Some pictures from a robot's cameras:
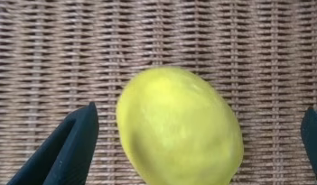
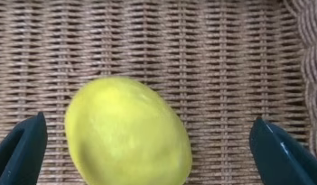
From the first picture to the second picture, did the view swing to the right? Yes
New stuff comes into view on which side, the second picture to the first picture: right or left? Left
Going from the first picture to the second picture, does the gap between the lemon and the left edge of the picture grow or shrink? Shrink
